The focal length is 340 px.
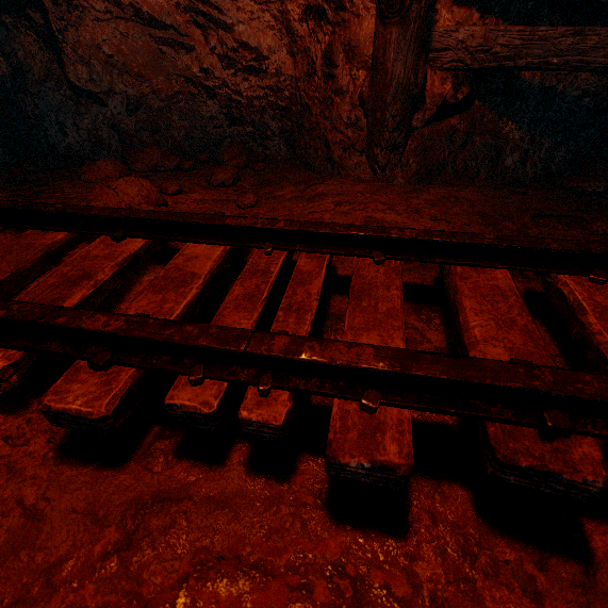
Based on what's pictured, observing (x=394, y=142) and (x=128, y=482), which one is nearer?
(x=128, y=482)

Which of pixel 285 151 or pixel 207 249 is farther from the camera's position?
pixel 285 151

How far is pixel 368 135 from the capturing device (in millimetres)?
2566

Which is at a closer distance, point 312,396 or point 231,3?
point 312,396

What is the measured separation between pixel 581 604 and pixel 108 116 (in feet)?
14.3

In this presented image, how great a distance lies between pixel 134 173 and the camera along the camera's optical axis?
2.93 meters

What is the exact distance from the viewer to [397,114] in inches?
94.7

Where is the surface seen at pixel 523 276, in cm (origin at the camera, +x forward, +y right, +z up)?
(186, 120, 15)

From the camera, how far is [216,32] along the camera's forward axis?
296cm

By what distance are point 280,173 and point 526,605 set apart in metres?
3.06

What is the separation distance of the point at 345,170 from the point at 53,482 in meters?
2.62

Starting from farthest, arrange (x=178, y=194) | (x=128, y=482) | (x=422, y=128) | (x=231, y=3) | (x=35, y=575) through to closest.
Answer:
(x=231, y=3)
(x=422, y=128)
(x=178, y=194)
(x=128, y=482)
(x=35, y=575)

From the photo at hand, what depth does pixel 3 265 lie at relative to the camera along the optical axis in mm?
1429

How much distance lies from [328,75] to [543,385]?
279cm

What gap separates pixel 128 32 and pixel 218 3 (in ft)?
2.90

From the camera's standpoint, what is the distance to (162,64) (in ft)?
10.3

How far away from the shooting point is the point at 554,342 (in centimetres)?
136

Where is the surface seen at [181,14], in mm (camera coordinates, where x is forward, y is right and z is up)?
(2908, -1054, 2501)

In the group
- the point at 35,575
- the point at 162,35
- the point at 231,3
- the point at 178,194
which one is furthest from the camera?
the point at 162,35

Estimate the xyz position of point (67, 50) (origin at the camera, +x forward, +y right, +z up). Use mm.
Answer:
(3089, -2159, 2320)

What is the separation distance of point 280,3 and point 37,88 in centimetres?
253

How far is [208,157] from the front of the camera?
3.34 metres

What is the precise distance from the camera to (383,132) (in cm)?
247
